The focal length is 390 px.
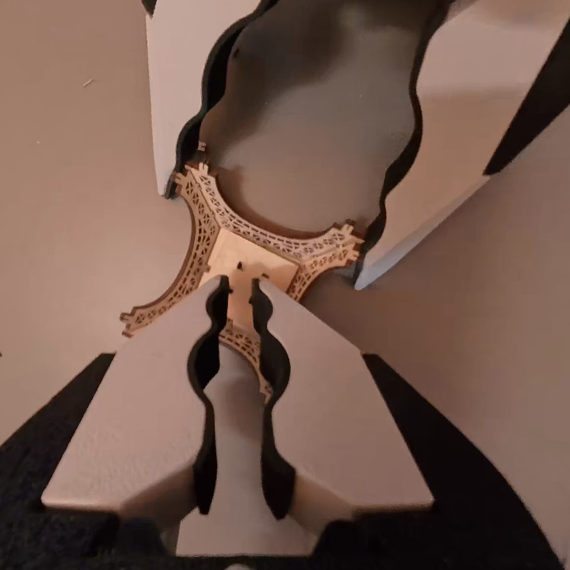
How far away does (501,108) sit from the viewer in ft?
0.35

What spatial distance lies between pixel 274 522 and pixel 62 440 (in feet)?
0.48

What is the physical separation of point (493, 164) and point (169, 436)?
107mm

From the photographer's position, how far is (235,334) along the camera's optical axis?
16.2 centimetres

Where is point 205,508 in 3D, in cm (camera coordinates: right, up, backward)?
(-3.4, -9.4, -15.3)

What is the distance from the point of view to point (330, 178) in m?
0.17

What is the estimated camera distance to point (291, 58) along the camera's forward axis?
166 millimetres

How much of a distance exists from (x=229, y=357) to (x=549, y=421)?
0.474ft

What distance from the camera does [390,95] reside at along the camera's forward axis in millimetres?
169

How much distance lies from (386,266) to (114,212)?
0.12m

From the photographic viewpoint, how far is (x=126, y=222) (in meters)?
0.17

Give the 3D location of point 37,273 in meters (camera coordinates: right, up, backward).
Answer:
(-0.113, 0.005, -0.167)

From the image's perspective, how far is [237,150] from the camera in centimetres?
16.7

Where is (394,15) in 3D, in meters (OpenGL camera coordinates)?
(0.040, 0.102, -0.166)

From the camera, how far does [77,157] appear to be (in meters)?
0.16

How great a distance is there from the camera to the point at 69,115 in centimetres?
16.3

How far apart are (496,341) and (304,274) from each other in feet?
0.29
